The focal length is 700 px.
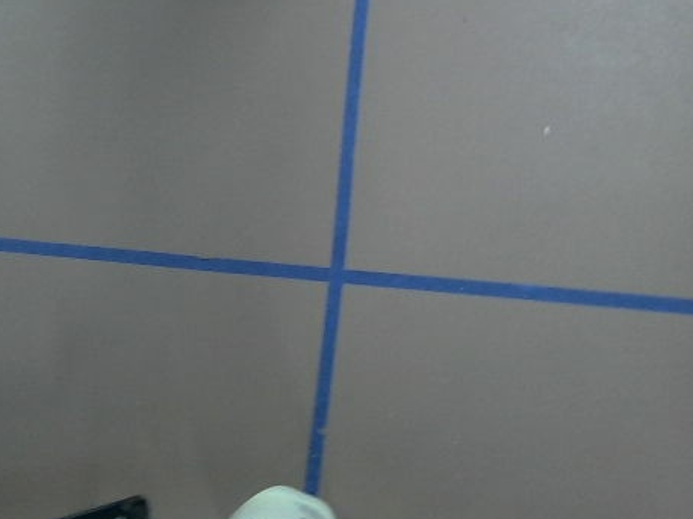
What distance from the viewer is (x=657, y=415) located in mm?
452

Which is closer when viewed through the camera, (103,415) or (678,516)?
(678,516)

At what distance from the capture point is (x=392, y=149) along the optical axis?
0.490m

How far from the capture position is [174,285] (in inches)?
19.30

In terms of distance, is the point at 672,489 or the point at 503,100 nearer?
the point at 672,489

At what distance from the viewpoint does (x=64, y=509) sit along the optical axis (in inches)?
18.73

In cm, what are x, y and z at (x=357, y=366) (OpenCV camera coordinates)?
(0.7, 7.2, 47.2)

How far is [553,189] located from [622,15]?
132mm

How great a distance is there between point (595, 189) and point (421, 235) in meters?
0.118

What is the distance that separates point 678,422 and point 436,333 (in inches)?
6.21

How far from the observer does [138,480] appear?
47.4cm

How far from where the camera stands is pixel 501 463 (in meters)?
0.455

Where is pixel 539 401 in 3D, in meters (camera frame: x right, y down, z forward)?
(0.124, 0.091, 0.459)

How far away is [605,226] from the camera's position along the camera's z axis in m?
0.470

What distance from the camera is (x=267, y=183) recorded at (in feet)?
1.621

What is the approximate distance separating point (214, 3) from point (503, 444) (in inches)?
14.72

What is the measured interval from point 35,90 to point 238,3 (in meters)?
0.169

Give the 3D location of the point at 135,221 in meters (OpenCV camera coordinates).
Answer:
(-0.153, -0.028, 0.499)

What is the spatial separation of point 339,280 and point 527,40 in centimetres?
21.2

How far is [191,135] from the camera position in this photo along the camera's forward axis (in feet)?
1.654
